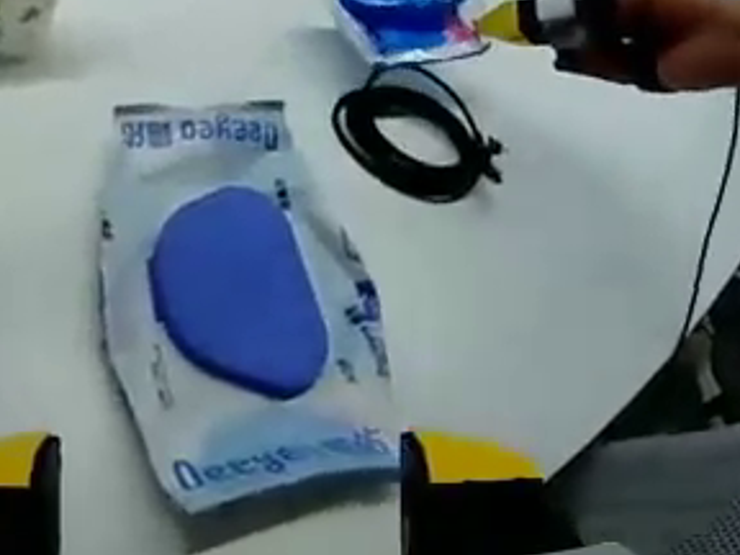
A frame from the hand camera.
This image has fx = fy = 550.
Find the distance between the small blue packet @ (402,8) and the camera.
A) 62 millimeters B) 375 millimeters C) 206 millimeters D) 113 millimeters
B

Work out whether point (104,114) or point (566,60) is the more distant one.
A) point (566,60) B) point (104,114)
A

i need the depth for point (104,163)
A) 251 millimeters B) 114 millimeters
A

